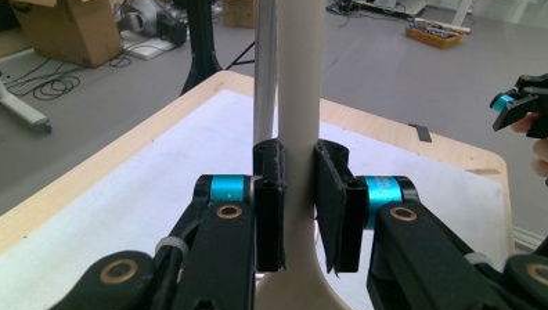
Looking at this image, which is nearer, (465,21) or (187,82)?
(187,82)

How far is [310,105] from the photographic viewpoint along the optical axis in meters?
0.093

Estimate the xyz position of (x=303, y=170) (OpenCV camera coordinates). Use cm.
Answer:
(1.0, 0.5, 9.7)

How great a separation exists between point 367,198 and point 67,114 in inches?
73.68

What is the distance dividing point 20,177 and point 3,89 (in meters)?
0.595

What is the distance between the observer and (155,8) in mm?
2175

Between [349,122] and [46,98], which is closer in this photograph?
[349,122]

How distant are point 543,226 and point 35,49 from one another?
300.0 cm

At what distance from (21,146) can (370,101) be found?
1852 mm

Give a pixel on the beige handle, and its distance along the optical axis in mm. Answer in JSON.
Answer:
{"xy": [298, 89], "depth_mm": 92}

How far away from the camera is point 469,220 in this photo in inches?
15.70

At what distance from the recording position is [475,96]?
6.510 feet

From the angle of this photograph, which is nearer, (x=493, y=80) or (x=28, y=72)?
(x=28, y=72)

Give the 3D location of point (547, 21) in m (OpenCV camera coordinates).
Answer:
(2.946, -1.441, 3.261)

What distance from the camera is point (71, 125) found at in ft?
4.909

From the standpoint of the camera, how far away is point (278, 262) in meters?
0.082

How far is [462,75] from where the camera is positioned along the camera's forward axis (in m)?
2.206

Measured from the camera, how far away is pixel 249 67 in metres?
2.072
